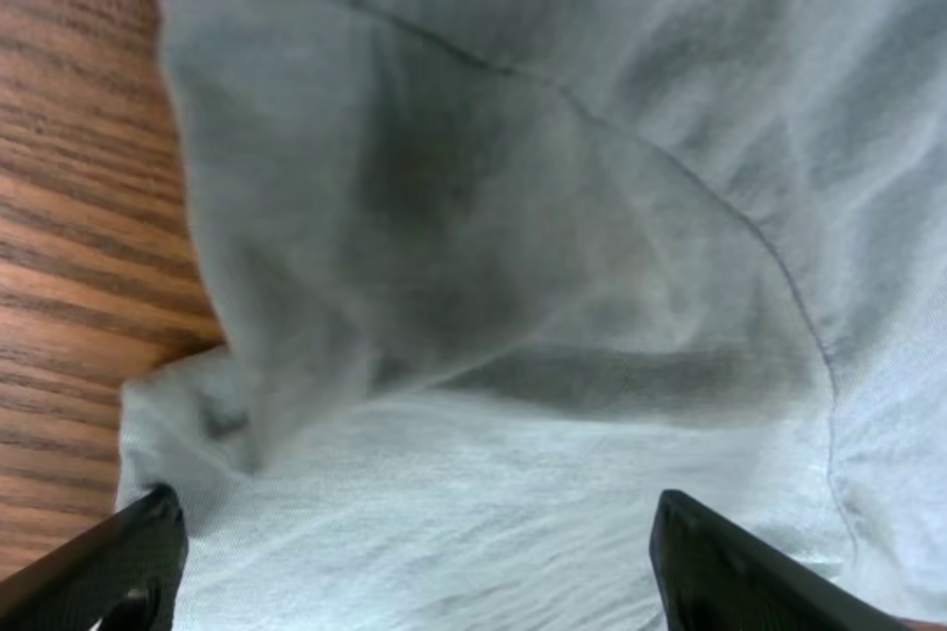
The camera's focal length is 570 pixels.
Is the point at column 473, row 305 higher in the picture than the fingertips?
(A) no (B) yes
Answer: (B)
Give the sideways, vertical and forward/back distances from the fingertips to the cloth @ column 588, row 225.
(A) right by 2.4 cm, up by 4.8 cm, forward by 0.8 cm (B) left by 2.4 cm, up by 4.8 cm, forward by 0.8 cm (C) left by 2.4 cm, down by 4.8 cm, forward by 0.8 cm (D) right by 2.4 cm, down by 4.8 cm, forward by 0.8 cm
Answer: (A)
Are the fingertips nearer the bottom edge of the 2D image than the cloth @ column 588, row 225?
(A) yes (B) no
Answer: (A)
